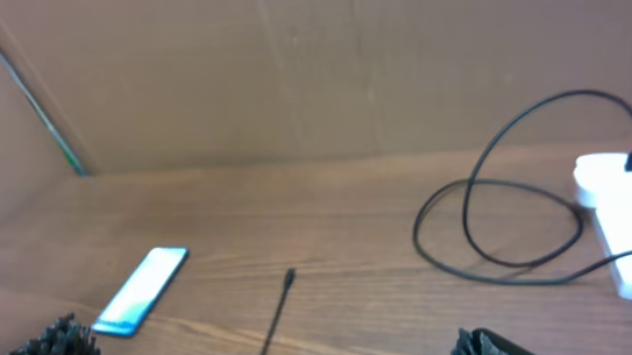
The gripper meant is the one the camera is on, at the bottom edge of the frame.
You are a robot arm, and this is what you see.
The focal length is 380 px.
### Quick one: depth of the white adapter?
[A] 30 in
[B] 15 in
B

### How far is the white adapter displaced sideways from the gripper fingers?
[A] left: 13 in
[B] right: 13 in
B

